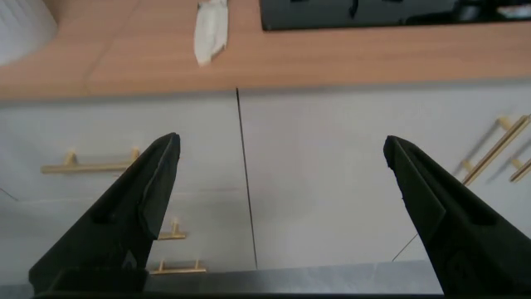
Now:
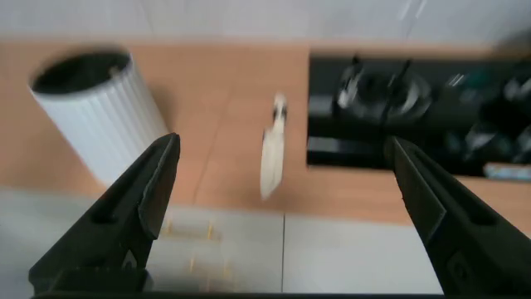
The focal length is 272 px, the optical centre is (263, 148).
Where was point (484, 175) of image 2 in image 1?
[500, 17]
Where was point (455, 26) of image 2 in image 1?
out of view
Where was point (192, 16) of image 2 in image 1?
out of view
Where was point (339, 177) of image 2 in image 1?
[312, 36]
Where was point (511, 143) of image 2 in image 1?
out of view
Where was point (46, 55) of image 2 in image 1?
out of view
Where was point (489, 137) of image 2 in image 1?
out of view
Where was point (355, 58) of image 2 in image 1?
out of view
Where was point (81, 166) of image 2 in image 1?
out of view
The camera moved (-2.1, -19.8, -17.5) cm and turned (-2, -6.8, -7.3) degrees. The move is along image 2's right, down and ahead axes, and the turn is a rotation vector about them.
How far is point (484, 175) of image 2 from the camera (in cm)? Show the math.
Same point in image 1: (500, 17)
Lens distortion: small
Corrected for the turn = (500, 17) rotated by (2, 6.8, 7.3) degrees = (587, 25)
Disparity in y = 25 - 175 = -150 px
Pixels from centre = 25 - 148 = -123 px
Depth = (focal length * move down - pixels from centre * move ahead) / disparity = (272 * (-19.8) - (-123) * (-17.5)) / (-150) = (-5385.6 - 2152.5) / (-150) = -7538.1 / (-150) = 50.3 cm
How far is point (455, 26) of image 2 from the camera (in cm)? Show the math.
Same point in image 1: out of view, so can't triangulate
Estimated depth ≈ 79.2 cm
